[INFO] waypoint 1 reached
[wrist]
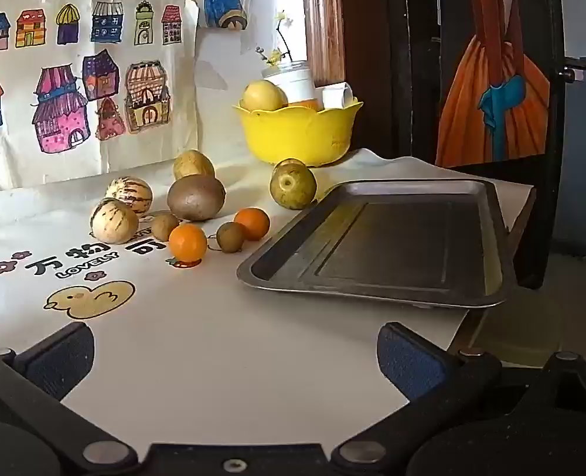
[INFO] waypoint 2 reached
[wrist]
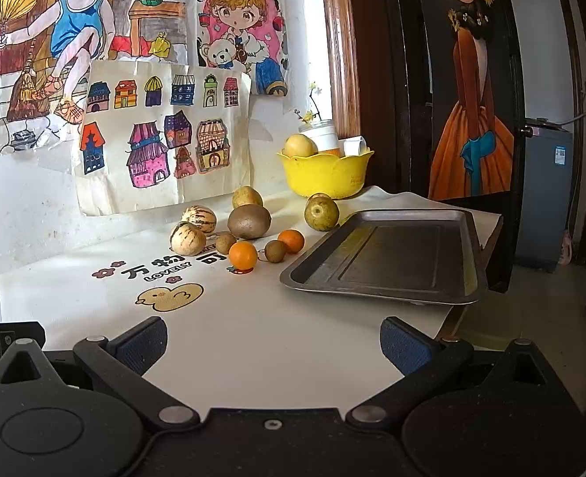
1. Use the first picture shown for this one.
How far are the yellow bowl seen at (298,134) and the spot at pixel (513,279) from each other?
41.8 centimetres
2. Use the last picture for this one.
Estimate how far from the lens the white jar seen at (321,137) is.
64.4 centimetres
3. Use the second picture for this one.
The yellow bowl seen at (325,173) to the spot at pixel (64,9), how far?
56.0 centimetres
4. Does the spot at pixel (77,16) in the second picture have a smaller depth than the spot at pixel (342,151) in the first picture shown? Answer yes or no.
yes
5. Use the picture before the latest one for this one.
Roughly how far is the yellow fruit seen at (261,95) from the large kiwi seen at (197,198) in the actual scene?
23.2 centimetres
